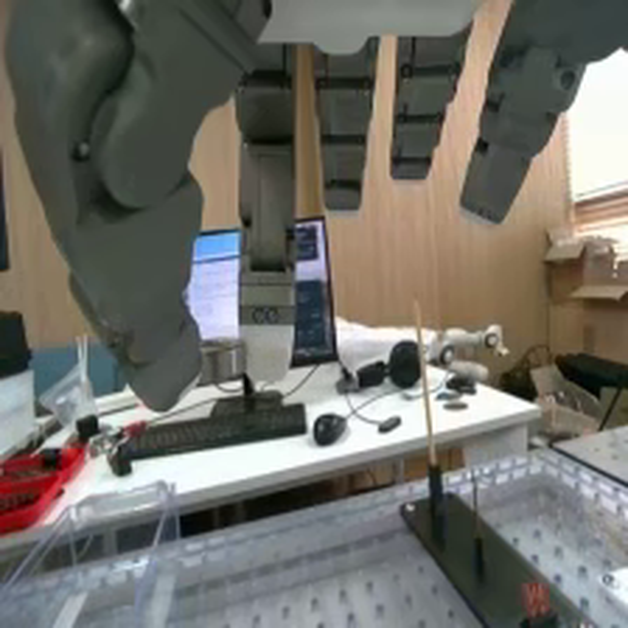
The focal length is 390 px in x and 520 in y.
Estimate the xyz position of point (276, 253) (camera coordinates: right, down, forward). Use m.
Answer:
(-0.015, -0.016, 0.137)

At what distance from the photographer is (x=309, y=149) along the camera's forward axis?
2839 mm

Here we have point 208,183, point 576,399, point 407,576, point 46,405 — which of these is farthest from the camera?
point 208,183

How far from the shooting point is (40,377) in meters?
2.220

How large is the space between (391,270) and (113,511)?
99.54 inches

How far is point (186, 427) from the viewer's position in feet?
3.145

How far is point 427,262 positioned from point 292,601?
2.702 metres

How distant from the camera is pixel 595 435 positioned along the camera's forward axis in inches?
21.33

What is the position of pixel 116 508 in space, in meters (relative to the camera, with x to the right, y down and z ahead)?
(-0.207, 0.151, 0.390)

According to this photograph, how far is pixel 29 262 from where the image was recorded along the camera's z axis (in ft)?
8.169

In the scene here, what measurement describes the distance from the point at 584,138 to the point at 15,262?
4243 mm

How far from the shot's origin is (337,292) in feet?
8.809

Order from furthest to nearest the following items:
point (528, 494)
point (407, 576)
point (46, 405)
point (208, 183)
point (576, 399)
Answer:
point (208, 183)
point (576, 399)
point (46, 405)
point (528, 494)
point (407, 576)

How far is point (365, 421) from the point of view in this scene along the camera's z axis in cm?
90.6

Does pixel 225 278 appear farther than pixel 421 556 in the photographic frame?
Yes

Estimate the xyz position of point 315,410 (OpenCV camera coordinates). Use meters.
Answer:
(-0.007, 0.196, 1.024)

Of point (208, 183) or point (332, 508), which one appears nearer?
point (332, 508)

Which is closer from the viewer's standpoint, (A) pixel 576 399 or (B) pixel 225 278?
(B) pixel 225 278

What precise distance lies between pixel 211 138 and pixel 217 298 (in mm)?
1882

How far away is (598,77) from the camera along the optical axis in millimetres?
2966

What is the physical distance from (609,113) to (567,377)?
1629mm

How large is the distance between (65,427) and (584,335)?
3.226 m

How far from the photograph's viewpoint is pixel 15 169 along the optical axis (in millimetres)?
2459
